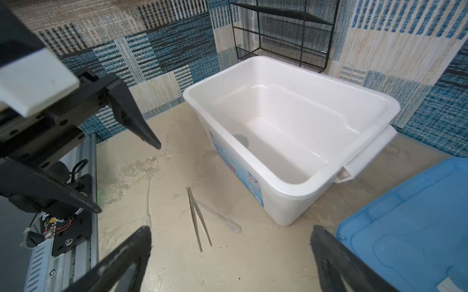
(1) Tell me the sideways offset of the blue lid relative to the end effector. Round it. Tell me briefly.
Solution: Close to 29 centimetres to the right.
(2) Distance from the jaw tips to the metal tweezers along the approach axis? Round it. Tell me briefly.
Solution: 21 centimetres.
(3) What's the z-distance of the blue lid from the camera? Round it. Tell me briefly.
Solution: 27 centimetres from the camera.
